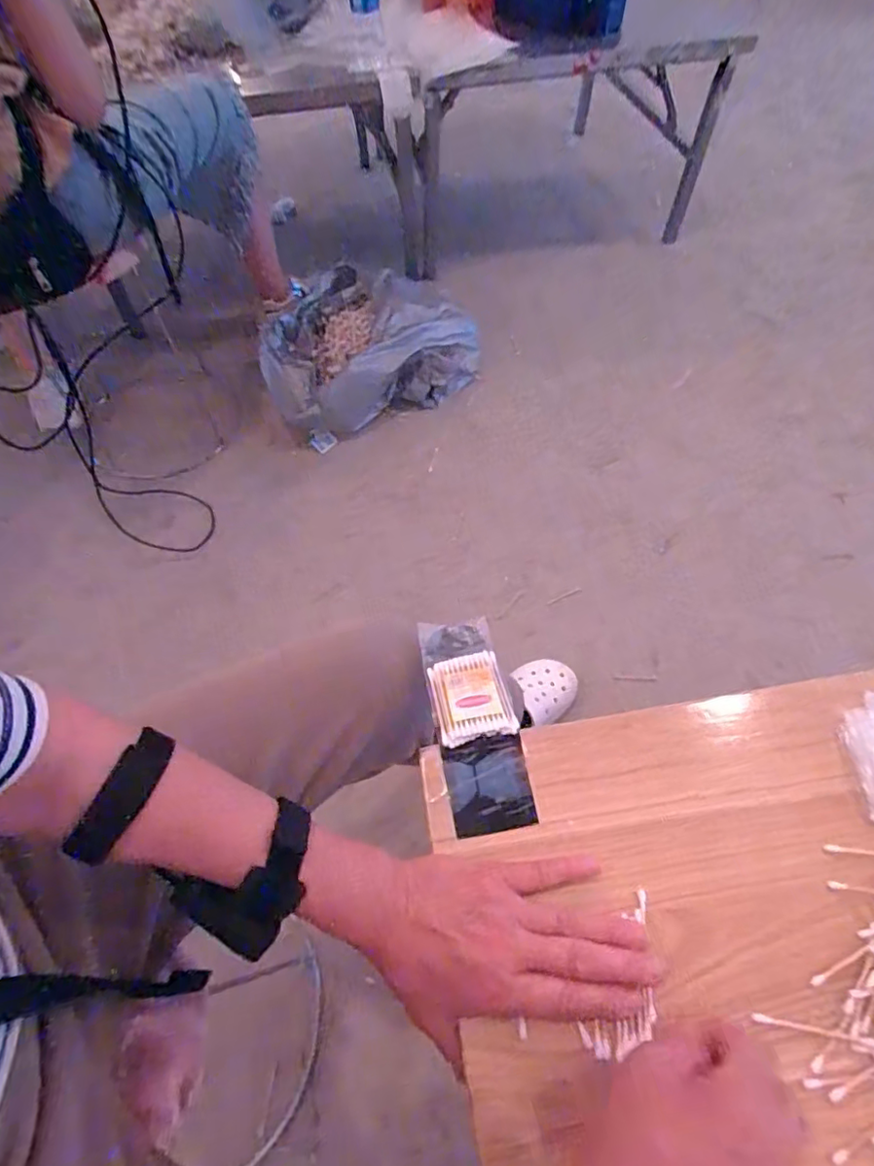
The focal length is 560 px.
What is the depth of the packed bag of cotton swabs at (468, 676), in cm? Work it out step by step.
Endpoints: (456, 624), (480, 739)
Physical span: about 9.8 cm
Apparent span = sqrt((480 - 456)^2 + (739 - 624)^2) = 117 px
Distance from the camera = focal length * physical span / apparent span = 560 * 9.8 / 117 = 46.9 cm
